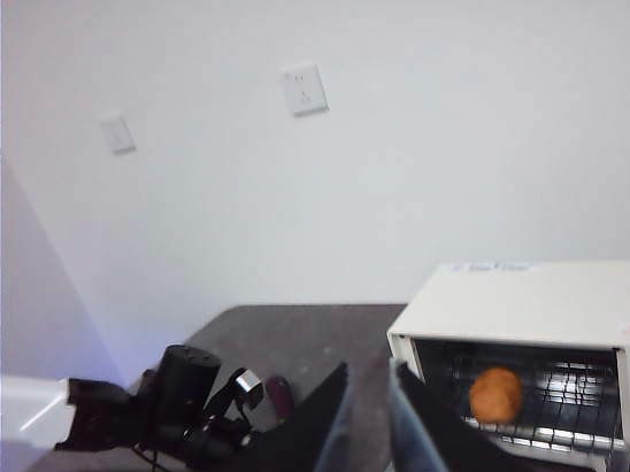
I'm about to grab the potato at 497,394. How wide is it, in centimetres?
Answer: around 6.9 centimetres
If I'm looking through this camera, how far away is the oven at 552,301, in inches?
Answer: around 26.6 inches
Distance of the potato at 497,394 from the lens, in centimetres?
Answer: around 67.8 centimetres
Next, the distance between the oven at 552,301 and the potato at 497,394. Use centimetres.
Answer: around 14.1 centimetres
